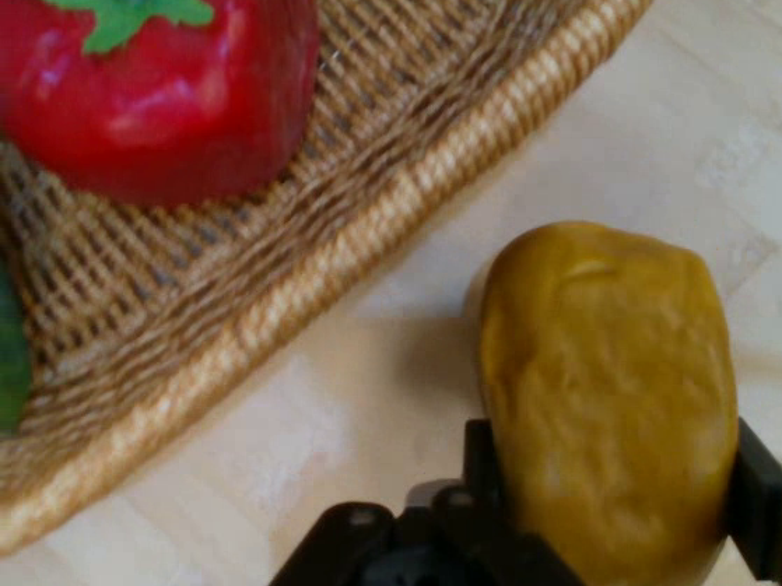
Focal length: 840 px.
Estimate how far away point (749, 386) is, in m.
0.221
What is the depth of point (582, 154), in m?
0.234
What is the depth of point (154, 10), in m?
0.176
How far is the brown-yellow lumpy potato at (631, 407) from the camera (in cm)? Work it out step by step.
Actual size: about 4.6 cm
Endpoints: (487, 407), (736, 407)
Size in pixels = 736 - 487 = 249 px
Depth = focal length * actual size / size in pixels = 840 * 4.6 / 249 = 15.5 cm
